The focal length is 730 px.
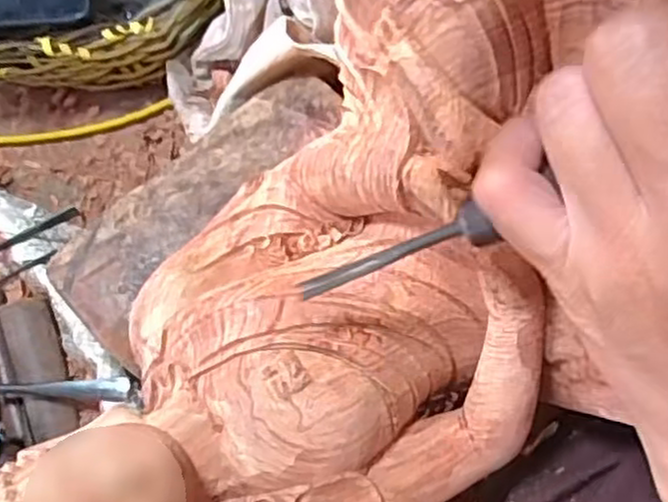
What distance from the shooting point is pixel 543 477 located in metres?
0.319

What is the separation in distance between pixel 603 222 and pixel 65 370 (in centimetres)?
29.8

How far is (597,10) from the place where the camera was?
0.236 meters

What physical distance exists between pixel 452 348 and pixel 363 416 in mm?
49

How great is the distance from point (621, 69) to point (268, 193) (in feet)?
0.586

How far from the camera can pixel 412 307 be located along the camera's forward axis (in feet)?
0.916

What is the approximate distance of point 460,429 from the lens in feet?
0.931

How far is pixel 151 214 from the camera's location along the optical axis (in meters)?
0.347

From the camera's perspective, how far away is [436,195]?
24.6 cm

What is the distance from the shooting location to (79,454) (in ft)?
0.789

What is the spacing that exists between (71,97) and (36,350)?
0.558 ft

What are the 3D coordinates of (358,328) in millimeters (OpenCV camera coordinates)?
(10, 30, 271)

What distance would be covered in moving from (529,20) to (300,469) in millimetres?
170

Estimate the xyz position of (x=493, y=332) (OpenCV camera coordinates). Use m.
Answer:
(0.057, 0.030, 0.259)

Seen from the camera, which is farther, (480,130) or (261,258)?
(261,258)

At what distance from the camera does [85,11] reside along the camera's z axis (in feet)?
1.274

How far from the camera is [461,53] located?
249mm

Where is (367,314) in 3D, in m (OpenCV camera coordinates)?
(0.013, 0.025, 0.273)

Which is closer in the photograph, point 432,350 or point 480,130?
point 480,130

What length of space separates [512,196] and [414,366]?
11.5 centimetres
